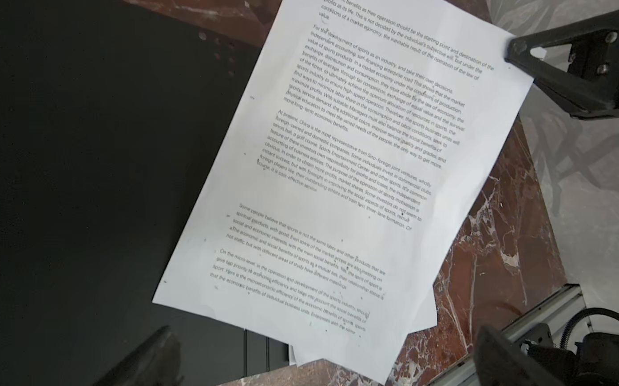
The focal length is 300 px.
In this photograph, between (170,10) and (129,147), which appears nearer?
(129,147)

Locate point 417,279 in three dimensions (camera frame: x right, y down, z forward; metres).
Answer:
(0.089, 0.066, 0.244)

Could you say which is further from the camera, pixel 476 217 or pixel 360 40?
pixel 476 217

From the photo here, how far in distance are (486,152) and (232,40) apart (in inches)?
10.62

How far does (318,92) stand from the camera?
0.225 m

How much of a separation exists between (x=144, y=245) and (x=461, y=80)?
0.277 meters

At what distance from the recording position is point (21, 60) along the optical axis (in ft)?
0.739

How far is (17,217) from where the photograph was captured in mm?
211

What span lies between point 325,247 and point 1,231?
0.702 ft

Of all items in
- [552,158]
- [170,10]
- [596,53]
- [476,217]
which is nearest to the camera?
[596,53]

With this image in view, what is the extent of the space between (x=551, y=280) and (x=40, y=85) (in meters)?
0.818

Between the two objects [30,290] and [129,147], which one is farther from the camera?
[129,147]

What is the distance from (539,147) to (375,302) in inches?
27.45

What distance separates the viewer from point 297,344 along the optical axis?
0.254 m

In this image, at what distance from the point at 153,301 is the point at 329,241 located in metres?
0.141

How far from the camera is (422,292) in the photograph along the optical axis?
246mm

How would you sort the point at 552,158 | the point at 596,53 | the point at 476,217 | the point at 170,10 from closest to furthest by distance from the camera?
the point at 596,53
the point at 170,10
the point at 476,217
the point at 552,158

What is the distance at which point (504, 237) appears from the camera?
53.0cm

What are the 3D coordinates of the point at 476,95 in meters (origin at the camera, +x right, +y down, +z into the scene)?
(0.133, -0.073, 0.226)

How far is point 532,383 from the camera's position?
69mm

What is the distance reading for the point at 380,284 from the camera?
244 millimetres

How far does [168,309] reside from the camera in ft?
0.805

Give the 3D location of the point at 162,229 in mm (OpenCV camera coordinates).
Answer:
(-119, 27, 252)
